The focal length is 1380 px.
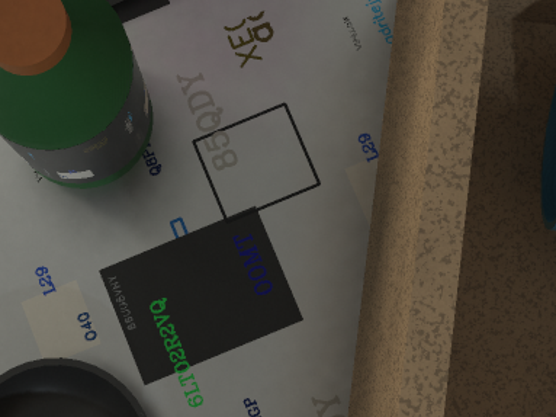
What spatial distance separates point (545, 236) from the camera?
1.966 feet

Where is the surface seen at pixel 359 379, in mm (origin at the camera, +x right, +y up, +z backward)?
(32, -67, -546)

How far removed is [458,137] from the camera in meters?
0.384

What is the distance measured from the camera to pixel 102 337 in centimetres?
59.4

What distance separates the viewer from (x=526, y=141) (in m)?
0.605

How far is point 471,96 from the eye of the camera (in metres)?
0.386

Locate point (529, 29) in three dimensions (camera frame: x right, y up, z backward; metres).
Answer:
(0.109, 0.078, -0.612)

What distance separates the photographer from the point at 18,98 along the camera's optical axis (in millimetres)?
476

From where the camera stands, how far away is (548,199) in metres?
0.592

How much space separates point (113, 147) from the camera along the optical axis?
54.6 cm

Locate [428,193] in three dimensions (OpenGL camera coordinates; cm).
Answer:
(4.1, 0.4, -38.2)

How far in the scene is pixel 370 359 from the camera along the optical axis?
49.8cm
